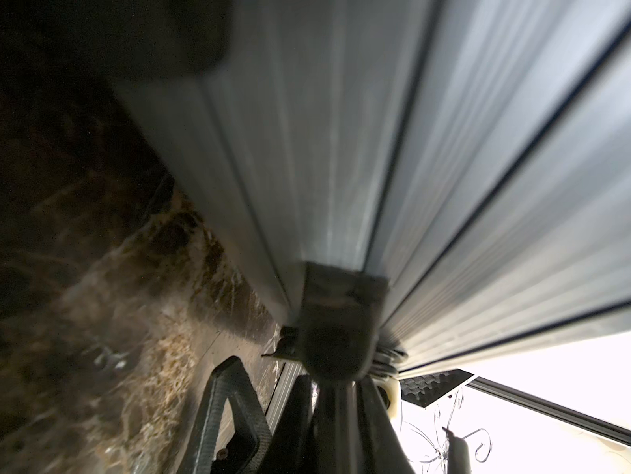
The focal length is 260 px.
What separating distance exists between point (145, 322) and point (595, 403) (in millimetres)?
1060

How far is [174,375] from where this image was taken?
0.363 feet

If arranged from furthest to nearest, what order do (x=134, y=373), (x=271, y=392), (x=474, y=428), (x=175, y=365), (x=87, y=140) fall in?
(x=474, y=428) → (x=271, y=392) → (x=175, y=365) → (x=134, y=373) → (x=87, y=140)

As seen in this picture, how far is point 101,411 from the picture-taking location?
8.0 cm

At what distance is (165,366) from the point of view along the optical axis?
103mm

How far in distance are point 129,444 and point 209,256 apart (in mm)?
66

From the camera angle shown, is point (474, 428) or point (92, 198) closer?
point (92, 198)

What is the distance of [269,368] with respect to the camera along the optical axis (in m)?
0.261

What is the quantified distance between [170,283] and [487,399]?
954 millimetres

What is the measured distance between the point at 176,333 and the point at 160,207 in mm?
50

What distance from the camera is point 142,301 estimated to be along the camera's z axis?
8.4cm

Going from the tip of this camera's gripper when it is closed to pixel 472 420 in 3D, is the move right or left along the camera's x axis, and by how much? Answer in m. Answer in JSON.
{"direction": "right", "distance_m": 0.429}

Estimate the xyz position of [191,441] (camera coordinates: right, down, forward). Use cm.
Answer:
(-5.4, 8.3, 11.8)

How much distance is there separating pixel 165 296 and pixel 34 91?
0.062m

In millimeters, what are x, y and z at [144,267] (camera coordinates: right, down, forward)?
(-51, 9, 82)

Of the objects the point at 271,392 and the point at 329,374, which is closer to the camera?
the point at 329,374

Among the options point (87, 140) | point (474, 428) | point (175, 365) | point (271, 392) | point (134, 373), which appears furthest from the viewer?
point (474, 428)

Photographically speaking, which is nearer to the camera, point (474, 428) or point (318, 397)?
point (318, 397)

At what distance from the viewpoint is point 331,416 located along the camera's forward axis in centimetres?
6.6

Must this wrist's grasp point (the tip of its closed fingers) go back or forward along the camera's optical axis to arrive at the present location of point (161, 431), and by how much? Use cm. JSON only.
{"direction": "forward", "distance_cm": 1.7}

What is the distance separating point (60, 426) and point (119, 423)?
0.023 metres

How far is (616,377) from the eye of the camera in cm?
58.2

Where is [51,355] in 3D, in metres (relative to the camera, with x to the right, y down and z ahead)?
(-0.059, 0.025, 0.063)

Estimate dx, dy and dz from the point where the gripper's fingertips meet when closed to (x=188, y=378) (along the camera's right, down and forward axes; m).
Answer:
(-0.062, 0.009, 0.027)

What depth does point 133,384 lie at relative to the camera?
9.0 centimetres

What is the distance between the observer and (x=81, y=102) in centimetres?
5.5

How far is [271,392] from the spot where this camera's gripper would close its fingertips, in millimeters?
237
